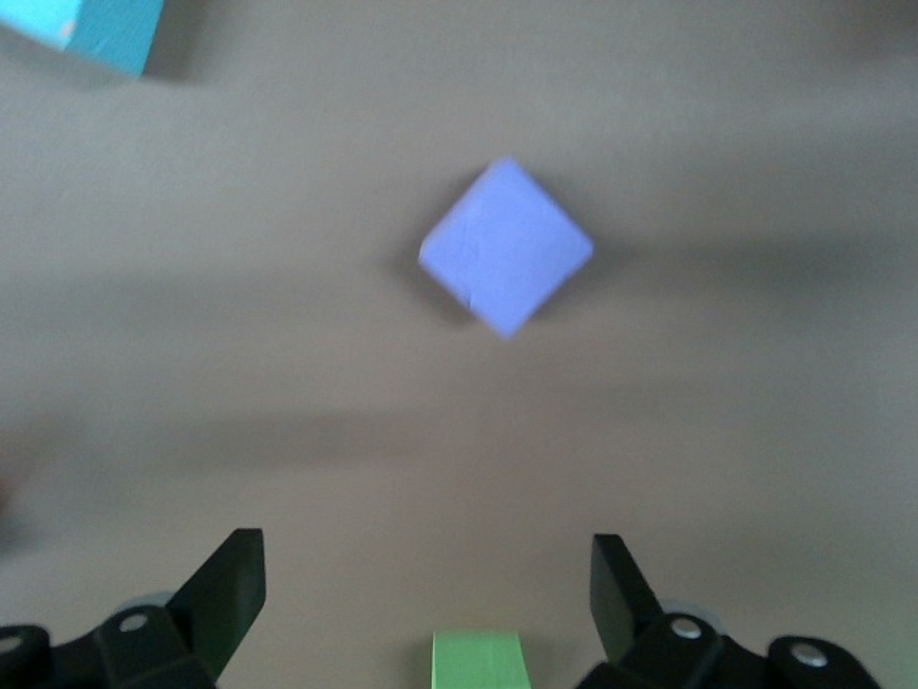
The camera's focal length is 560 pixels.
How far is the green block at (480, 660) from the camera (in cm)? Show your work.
Actual size: about 6.1 cm
Edges: (432, 660), (524, 660)
Size in pixels = 524 - 432 = 92 px
Distance = focal length * actual size / size in pixels = 560 * 6.1 / 92 = 37.1 cm
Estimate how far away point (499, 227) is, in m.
0.253
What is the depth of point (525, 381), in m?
0.335
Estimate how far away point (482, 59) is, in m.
0.284
